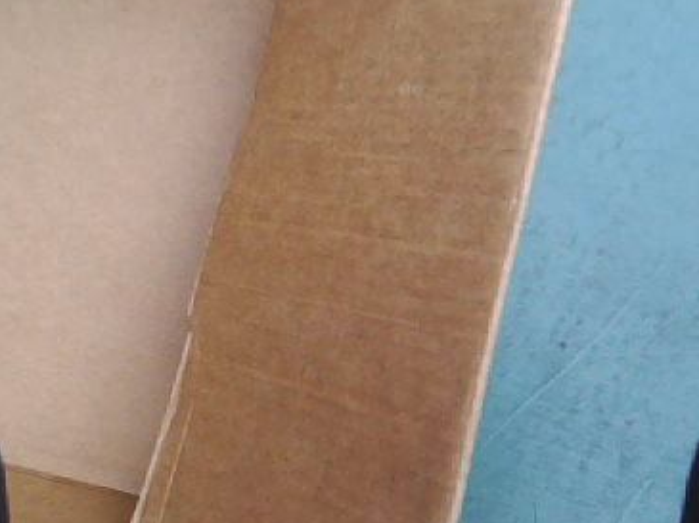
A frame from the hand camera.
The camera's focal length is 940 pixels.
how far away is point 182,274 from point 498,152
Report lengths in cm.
Approximately 15.8 cm.
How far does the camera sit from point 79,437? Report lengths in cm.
Its depth is about 30.1 cm.
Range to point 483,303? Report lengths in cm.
It's roughly 16.8 cm from the lens.
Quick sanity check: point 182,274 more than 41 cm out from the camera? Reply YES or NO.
NO
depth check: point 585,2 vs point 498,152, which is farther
Point 585,2, I'd say.
